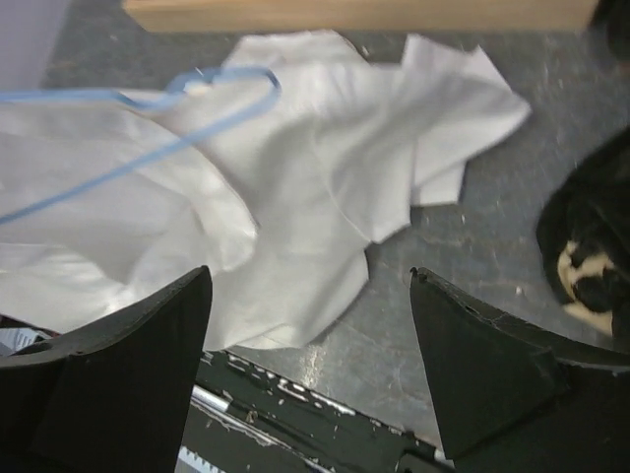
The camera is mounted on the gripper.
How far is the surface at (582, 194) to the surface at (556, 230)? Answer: About 3.3 centimetres.
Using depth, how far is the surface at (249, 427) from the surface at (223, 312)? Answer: About 14.4 centimetres.
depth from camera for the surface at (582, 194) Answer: About 30.0 centimetres.
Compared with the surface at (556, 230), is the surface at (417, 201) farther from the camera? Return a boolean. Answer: True
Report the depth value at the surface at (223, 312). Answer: About 34.1 centimetres.
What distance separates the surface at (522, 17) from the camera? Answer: About 35.7 centimetres.
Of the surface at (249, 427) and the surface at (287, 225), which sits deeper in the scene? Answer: The surface at (249, 427).
